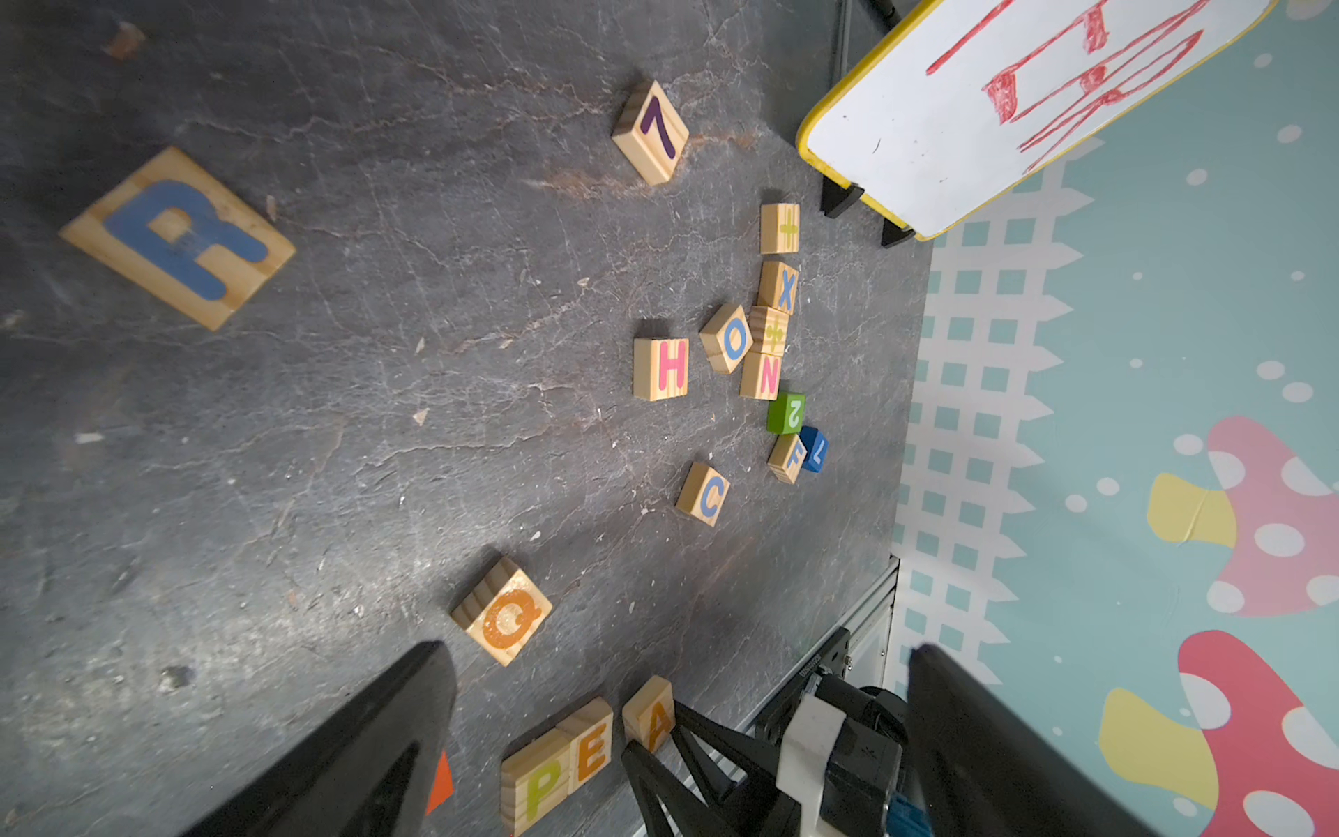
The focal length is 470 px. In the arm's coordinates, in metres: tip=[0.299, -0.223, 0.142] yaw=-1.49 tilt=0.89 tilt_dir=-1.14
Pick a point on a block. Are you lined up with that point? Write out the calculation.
Block: at (169, 228)
Where the gripper would land if lowered vertically: (418, 502)
Error right in the image ≈ -0.053 m
Error up in the image ≈ 0.086 m
Image right, in the arm's axes = (cos(yaw), sin(yaw)) = (cos(-1.49), sin(-1.49)) = (0.081, -0.997)
Image up, in the arm's axes = (-sin(yaw), cos(yaw)) = (0.997, 0.081)
Move = error right × image right + error up × image up = -0.053 × (0.081, -0.997) + 0.086 × (0.997, 0.081) = (0.081, 0.060) m
Target = tip + move = (0.299, -0.223) + (0.081, 0.060) = (0.380, -0.163) m
Distance to move = √(0.081² + 0.060²) = 0.101 m
Lined up (within 0.02 m)? 0.101 ≥ 0.02, so no
